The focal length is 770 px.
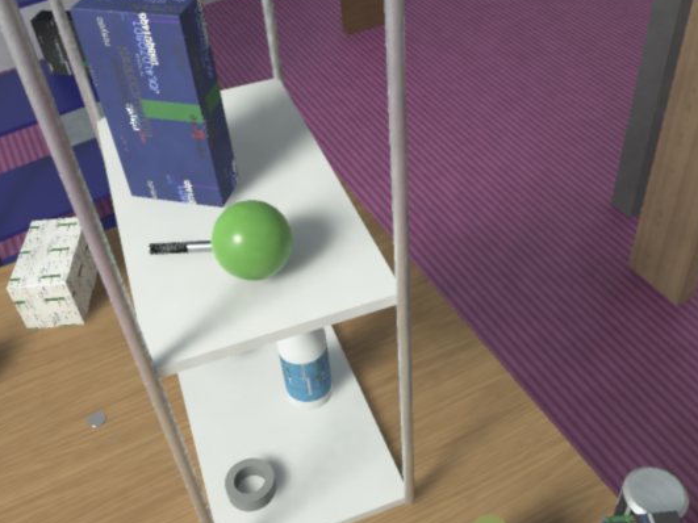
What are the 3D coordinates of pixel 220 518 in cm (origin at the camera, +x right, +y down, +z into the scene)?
(-13.1, 26.1, 78.8)

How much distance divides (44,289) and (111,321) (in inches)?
3.69

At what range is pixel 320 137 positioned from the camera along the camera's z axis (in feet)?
9.408

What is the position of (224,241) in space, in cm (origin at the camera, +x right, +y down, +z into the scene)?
(-9.2, -1.5, 56.8)

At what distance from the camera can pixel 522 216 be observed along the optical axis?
2.464 m

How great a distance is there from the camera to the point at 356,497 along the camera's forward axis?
794 mm

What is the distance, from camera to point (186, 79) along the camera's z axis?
1.934 feet

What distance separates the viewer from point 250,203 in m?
0.579

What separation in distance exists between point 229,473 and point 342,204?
32.4 centimetres

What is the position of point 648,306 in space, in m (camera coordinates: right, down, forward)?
(0.845, 0.128, 2.144)

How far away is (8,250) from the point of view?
8.252ft

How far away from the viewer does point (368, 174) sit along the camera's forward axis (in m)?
2.682

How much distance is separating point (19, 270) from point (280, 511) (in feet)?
1.541

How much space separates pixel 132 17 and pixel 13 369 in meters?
0.572

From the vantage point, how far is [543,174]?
8.581 ft

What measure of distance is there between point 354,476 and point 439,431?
0.367 feet

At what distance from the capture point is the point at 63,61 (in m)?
2.089
